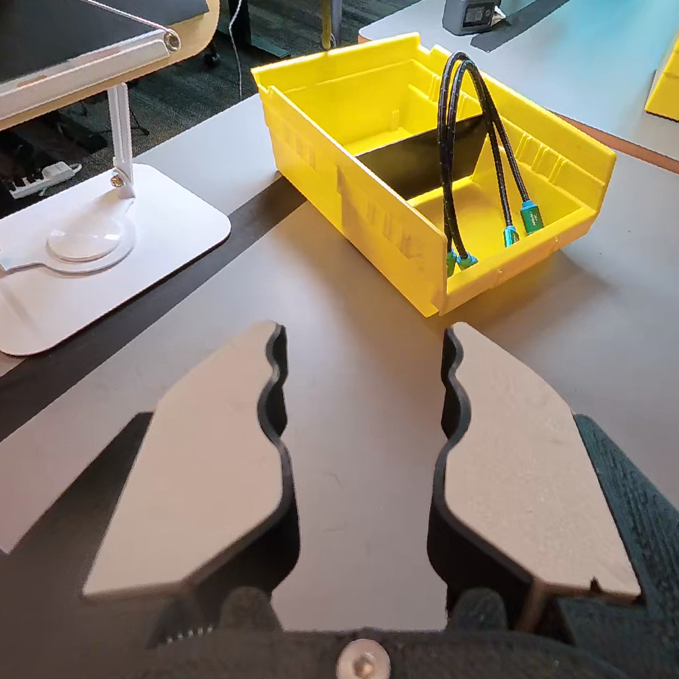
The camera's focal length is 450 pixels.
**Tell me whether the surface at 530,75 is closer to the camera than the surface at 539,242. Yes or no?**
No

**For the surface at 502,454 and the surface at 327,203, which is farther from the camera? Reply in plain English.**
The surface at 327,203 is farther.

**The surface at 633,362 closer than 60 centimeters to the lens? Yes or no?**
Yes

